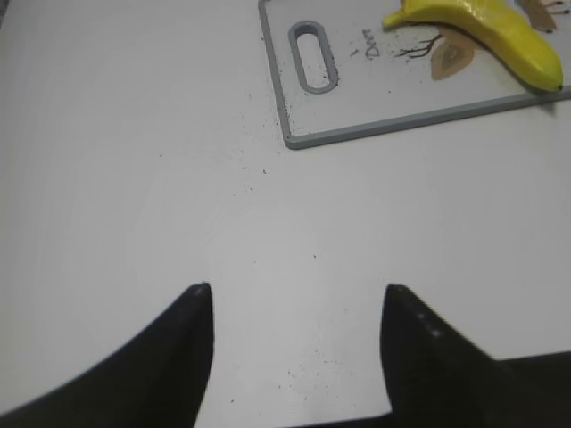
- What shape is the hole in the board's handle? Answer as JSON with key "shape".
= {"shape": "elongated rounded slot"}
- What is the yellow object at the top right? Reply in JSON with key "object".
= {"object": "banana"}
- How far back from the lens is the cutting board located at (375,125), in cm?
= 41.8
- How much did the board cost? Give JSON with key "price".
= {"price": "can't tell from the photo"}
